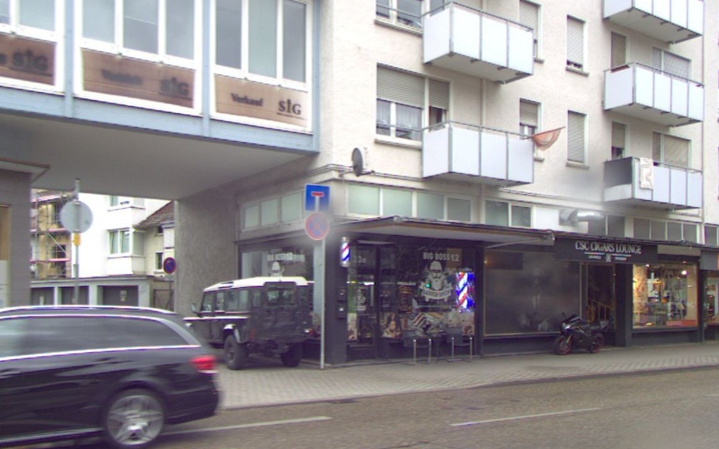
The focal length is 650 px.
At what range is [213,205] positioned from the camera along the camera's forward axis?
67.0ft

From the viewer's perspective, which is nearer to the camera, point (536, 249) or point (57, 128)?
point (57, 128)

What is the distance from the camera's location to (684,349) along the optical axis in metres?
20.5

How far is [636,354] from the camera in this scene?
727 inches

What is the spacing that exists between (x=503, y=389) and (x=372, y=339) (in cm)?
549

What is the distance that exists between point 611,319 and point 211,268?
1343 cm

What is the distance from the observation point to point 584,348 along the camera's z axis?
1940 cm

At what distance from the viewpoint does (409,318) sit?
16.7 m

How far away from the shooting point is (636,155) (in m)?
21.3

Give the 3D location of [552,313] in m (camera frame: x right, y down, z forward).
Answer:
(5.82, 2.64, 20.42)

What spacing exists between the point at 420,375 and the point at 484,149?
6433 mm

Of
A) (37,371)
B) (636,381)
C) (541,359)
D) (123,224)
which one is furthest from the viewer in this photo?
(123,224)

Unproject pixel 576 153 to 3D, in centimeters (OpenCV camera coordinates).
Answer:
(667, -206, 2141)

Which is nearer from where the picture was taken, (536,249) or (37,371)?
(37,371)

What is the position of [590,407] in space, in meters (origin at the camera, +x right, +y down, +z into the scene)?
(3.22, 2.49, 9.36)

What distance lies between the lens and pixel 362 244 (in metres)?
16.8

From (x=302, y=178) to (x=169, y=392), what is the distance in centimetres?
826

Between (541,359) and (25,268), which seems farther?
(541,359)

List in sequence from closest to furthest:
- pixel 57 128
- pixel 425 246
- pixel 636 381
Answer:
1. pixel 636 381
2. pixel 57 128
3. pixel 425 246

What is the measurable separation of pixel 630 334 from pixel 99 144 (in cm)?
1840

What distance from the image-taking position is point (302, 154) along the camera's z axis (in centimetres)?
1628

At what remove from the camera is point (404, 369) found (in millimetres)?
13916

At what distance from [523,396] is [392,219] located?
467 cm
